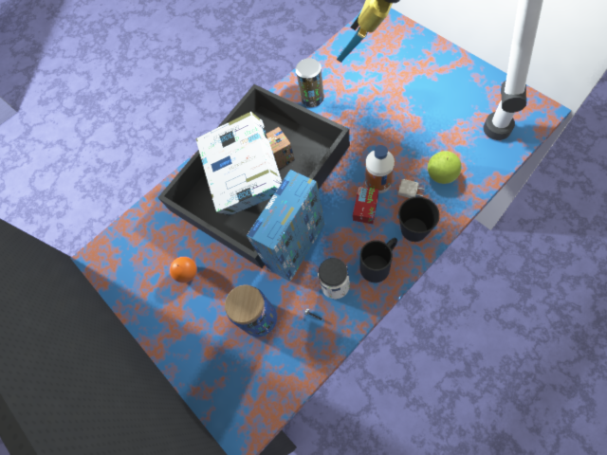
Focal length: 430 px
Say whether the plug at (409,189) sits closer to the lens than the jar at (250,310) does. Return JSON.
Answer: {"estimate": false}
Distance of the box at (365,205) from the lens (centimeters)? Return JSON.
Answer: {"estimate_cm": 101.6}
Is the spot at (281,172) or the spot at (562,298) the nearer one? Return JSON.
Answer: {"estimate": "spot at (281,172)"}
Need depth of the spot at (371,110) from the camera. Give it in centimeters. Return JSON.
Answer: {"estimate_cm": 116.6}
